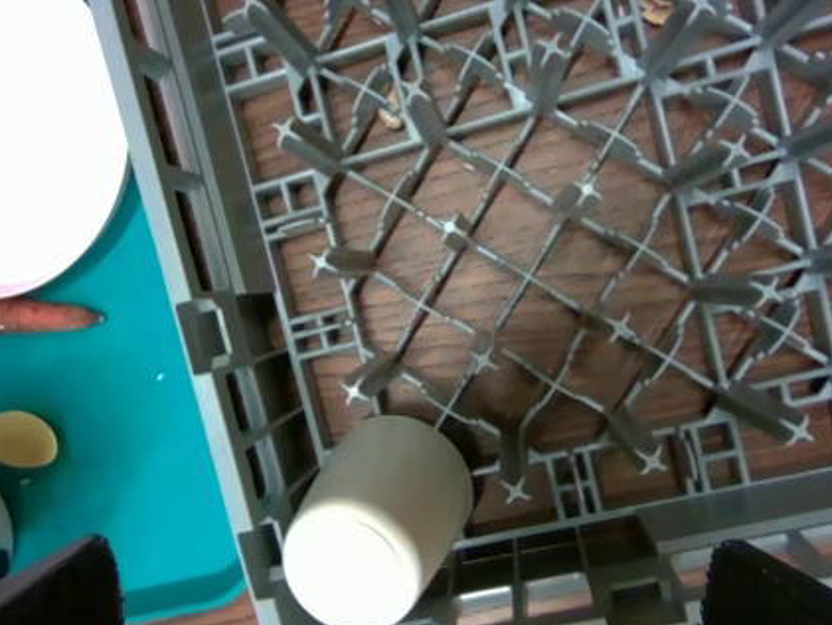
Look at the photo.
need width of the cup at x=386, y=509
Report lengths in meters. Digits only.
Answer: 0.061
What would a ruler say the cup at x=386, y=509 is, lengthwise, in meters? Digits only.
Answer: 0.101
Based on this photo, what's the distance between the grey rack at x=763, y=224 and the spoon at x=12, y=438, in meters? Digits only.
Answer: 0.413
